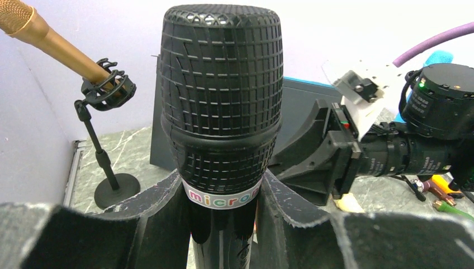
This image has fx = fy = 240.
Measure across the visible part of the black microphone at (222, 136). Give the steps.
Actual span ≈ 3.8 cm
Endpoints: (167, 136), (276, 136)
Span in pixels = 276 - 167 = 109 px
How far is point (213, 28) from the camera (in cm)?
6.3
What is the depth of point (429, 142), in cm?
25.0
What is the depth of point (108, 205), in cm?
58.1
